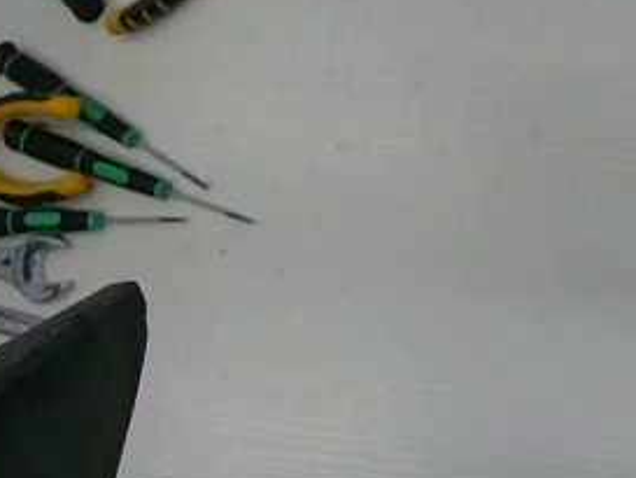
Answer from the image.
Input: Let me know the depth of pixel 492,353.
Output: 38 cm
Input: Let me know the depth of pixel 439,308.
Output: 39 cm
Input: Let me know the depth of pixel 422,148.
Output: 40 cm
